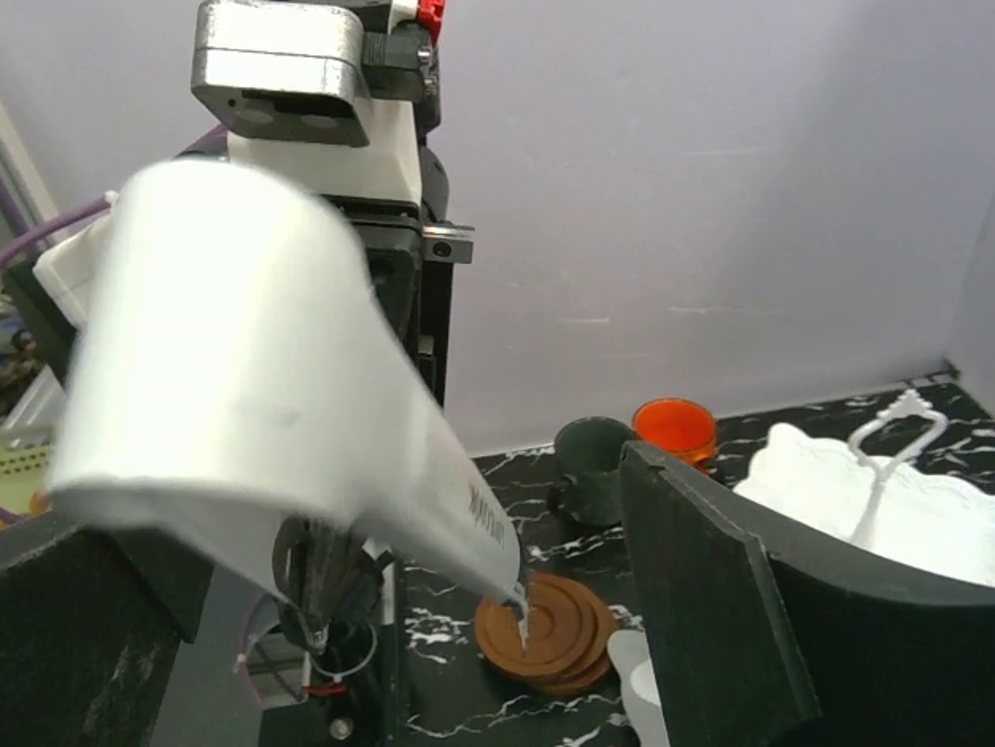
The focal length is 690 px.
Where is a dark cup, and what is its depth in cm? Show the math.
Location: (588, 441)
Edge pixels: (580, 523), (599, 417)
Apparent span = √((599 - 580)² + (523 - 417)²) = 108 px
Real span ≈ 11.8 cm
Depth = focal length × real span / apparent span = 690 × 11.8 / 108 = 75.4 cm
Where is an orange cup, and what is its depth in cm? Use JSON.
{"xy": [673, 421], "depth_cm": 77.9}
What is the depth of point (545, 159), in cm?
71.3
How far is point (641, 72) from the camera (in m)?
0.671
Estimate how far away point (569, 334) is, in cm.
84.0
